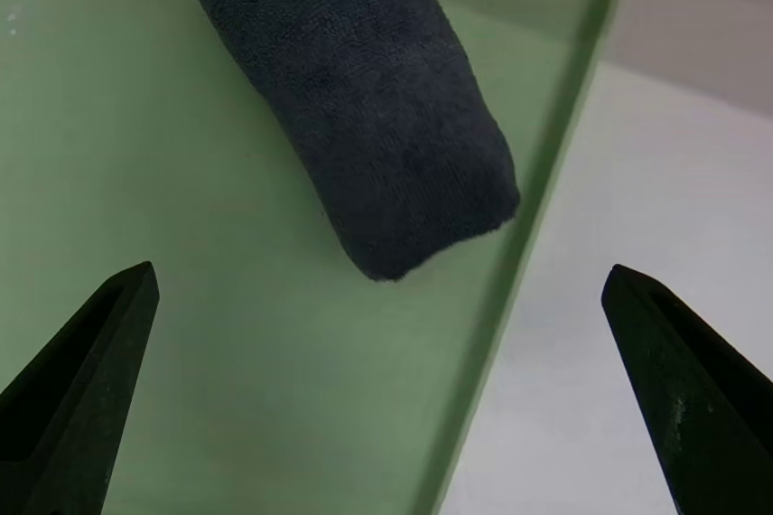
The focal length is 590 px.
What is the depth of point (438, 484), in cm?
22.9
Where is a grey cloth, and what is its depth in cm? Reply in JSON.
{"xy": [345, 47], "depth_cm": 16.4}
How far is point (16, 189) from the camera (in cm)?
21.5
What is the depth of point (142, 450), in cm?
22.8
